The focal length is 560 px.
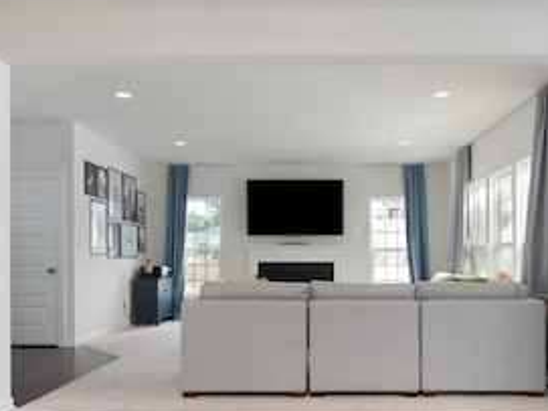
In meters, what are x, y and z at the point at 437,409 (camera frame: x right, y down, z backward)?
(1.10, 1.38, -3.54)

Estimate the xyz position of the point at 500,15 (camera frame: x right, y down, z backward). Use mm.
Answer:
(1445, -1181, -3595)

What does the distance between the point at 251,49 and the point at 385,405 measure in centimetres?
251

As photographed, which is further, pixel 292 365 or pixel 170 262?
pixel 170 262

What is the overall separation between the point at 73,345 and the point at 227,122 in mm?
3180

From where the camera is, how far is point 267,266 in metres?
9.27

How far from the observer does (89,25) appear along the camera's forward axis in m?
3.80

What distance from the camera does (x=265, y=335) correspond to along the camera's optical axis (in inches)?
158

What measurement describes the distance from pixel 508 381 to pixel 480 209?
3591 mm

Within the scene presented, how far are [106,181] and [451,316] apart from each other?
5.33 meters

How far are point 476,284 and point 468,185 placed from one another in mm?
3755

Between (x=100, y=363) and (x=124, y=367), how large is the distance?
0.40 m

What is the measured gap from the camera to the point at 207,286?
418 centimetres

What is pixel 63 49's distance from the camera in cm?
381

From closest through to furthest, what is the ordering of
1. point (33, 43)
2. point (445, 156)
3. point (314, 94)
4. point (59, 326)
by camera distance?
point (33, 43) < point (314, 94) < point (59, 326) < point (445, 156)

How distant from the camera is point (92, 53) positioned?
12.4 ft

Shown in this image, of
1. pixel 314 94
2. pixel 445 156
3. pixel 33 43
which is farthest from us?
pixel 445 156

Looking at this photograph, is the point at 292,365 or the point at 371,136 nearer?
the point at 292,365

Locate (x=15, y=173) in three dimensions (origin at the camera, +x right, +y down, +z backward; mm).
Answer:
(-3011, -329, -6939)

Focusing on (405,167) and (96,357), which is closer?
(96,357)

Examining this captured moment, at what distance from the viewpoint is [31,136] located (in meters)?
6.97

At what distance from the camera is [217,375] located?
158 inches

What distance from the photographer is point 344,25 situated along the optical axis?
3.66 meters
